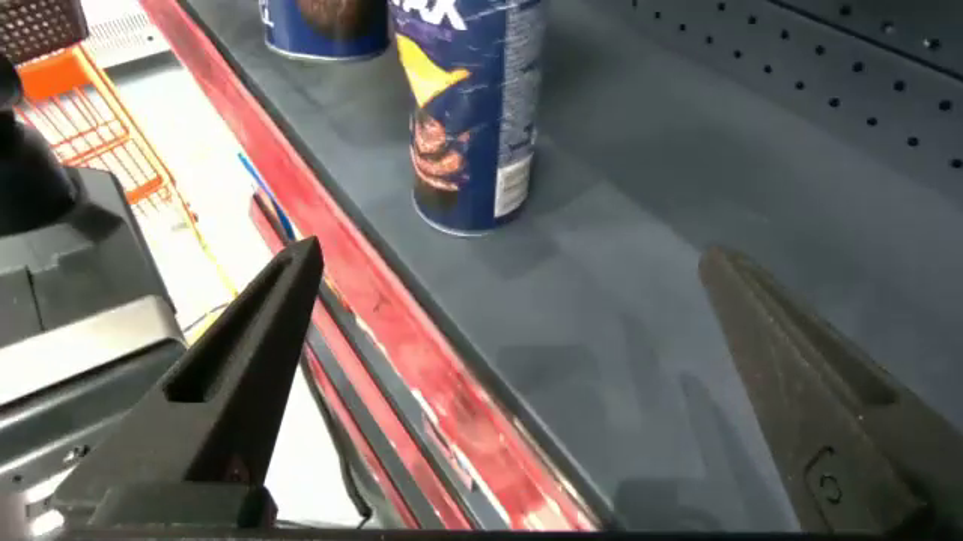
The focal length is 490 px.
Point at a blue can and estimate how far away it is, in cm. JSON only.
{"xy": [470, 39], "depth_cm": 19.8}
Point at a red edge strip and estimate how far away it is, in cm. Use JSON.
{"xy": [516, 480], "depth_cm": 22.7}
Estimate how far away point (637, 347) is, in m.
0.24
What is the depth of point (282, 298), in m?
0.10
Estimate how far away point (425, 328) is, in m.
0.25
